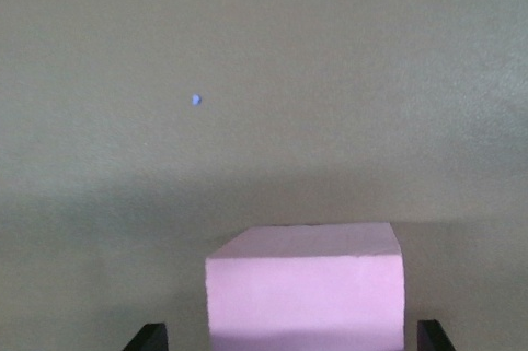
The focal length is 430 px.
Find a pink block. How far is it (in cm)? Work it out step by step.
Position in the image: (305, 301)
Opposite edges: (210, 328), (402, 328)
Size in pixels = 402 - 210 = 192 px
True size ≈ 6.2 cm
Distance from the camera = focal length * true size / size in pixels = 430 * 6.2 / 192 = 13.9 cm
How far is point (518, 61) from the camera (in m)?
0.182
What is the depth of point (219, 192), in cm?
19.6
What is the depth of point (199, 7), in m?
0.192
